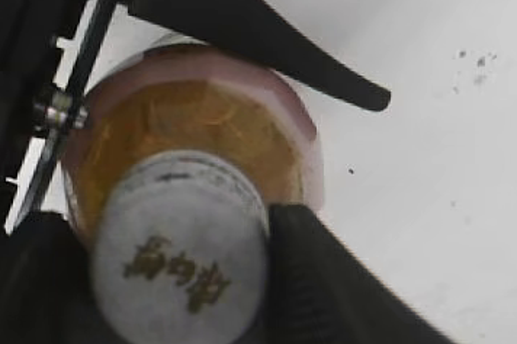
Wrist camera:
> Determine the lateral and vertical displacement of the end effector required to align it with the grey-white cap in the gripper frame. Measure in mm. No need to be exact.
2 right; 9 up
